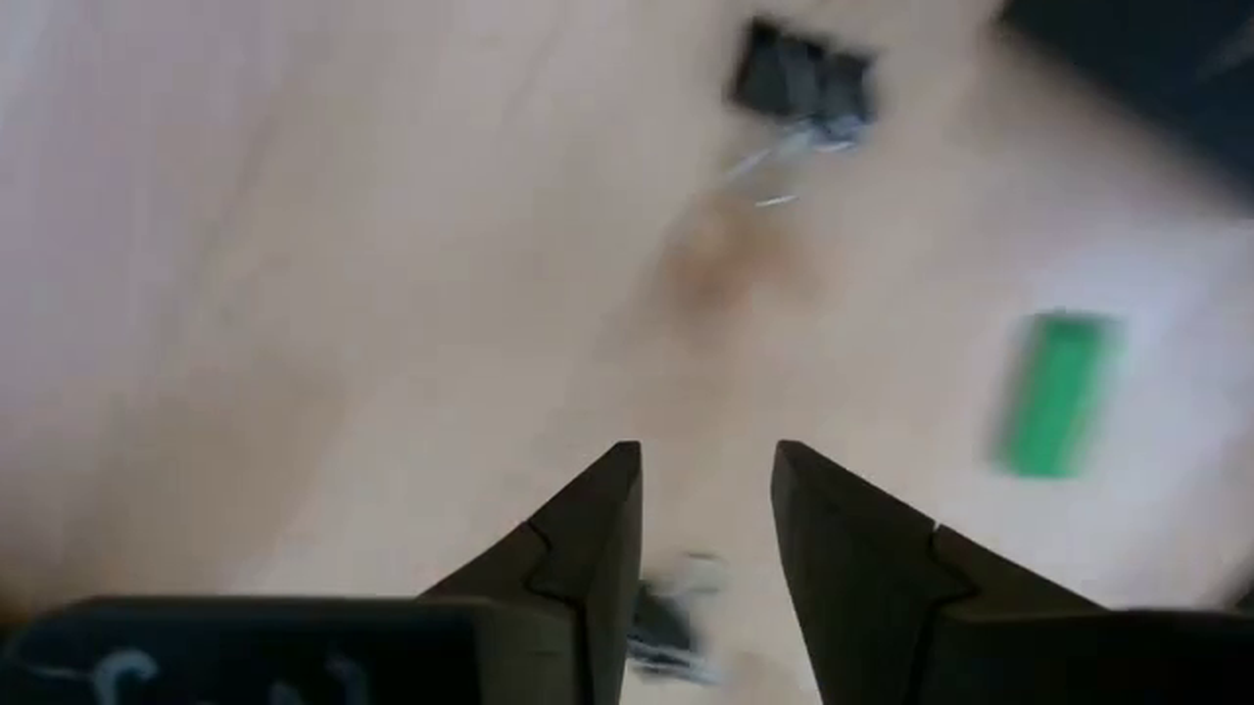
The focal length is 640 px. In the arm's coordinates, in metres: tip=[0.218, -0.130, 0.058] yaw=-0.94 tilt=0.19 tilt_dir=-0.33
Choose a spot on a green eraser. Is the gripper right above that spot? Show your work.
Green eraser: at (1061, 392)
Where the gripper would land: (633, 371)
Offset right in the picture ≈ 0.132 m
Offset up in the picture ≈ -0.012 m
Picture right, in the arm's axes = (cos(yaw), sin(yaw)) = (cos(-0.94), sin(-0.94)) = (0.590, -0.808)
Picture up, in the arm's axes = (-sin(yaw), cos(yaw)) = (0.808, 0.590)
Move = offset right × picture right + offset up × picture up = 0.132 × (0.590, -0.808) + (-0.012) × (0.808, 0.590) = (0.068, -0.114) m
Target = tip + move = (0.218, -0.130) + (0.068, -0.114) = (0.286, -0.244) m
Distance to move = √(0.068² + (-0.114)²) = 0.133 m
Lined up (within 0.02 m)? 0.133 ≥ 0.02, so no
